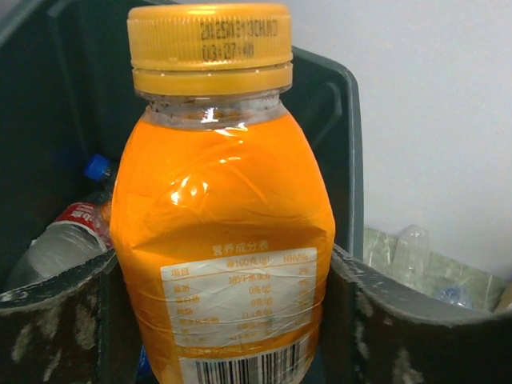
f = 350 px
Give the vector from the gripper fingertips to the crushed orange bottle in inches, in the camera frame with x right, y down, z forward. [0.0, -0.4, -2.5]
